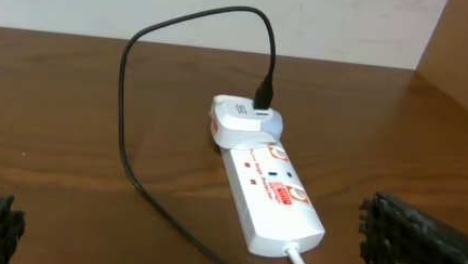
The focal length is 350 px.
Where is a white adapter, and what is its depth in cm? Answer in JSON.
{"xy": [244, 128], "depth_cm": 35.5}
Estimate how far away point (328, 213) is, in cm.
32.7
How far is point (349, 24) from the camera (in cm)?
63.1
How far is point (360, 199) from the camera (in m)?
0.349
